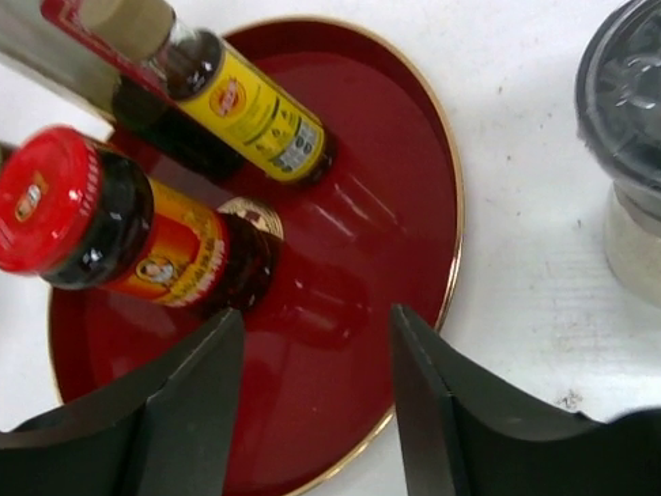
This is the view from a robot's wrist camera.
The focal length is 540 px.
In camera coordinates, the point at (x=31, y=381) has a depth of 406 millimetres.
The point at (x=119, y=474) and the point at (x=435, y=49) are 297 millimetres apart.
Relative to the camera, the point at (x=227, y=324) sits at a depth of 129 millimetres.
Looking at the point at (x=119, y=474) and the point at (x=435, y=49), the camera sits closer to the point at (x=119, y=474).
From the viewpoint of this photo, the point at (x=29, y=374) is 411 millimetres away.
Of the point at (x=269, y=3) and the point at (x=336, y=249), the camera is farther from the point at (x=269, y=3).
